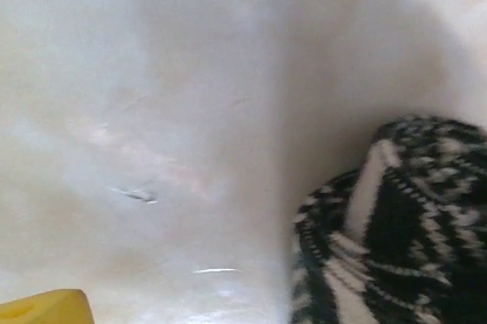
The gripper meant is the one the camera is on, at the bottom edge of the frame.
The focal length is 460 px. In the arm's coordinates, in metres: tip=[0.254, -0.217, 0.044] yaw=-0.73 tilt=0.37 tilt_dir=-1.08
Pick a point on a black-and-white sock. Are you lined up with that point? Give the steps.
Black-and-white sock: pixel (473, 264)
Spot straight below the gripper: (313, 310)
Offset right in the picture: about 0.020 m
Offset up in the picture: about 0.024 m
Picture right, in the arm's axes = (cos(yaw), sin(yaw)) = (cos(-0.73), sin(-0.73)) = (0.745, -0.667)
Picture up, in the arm's axes = (-sin(yaw), cos(yaw)) = (0.667, 0.745)
Move = offset right * picture right + offset up * picture up = 0.020 * (0.745, -0.667) + 0.024 * (0.667, 0.745) = (0.031, 0.005) m
Goal = tip + move = (0.254, -0.217) + (0.031, 0.005) = (0.285, -0.212) m
Length of the move = sqrt(0.031^2 + 0.005^2) = 0.031 m
Lined up (within 0.02 m)? 0.031 >= 0.02, so no
